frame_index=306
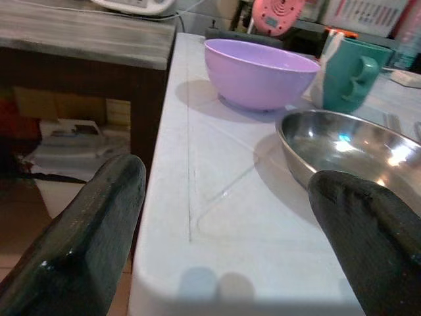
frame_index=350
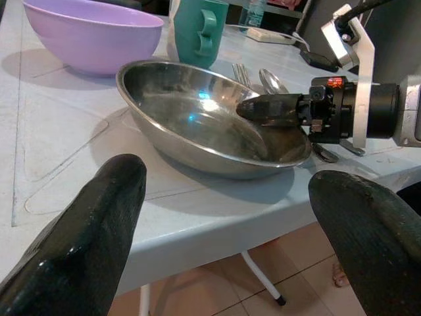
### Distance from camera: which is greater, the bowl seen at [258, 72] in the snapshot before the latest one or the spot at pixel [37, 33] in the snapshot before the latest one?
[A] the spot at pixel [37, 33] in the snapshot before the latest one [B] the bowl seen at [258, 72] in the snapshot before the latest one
A

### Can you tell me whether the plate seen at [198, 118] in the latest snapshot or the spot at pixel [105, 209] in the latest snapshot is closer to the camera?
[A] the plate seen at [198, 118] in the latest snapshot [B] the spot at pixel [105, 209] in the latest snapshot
B

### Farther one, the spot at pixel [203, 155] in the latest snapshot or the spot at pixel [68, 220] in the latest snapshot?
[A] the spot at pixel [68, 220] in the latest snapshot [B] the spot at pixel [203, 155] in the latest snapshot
B

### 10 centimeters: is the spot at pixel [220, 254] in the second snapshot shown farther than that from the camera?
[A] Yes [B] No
A

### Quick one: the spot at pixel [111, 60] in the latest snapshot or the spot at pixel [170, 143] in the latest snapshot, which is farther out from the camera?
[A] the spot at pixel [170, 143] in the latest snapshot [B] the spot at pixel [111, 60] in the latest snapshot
B

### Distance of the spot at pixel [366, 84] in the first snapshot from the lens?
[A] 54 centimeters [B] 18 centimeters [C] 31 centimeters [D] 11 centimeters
C

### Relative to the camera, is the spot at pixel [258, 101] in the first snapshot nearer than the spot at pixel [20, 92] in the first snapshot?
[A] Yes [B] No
A

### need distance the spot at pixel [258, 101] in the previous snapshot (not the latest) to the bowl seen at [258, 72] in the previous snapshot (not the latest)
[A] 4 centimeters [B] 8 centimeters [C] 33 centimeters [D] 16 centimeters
A

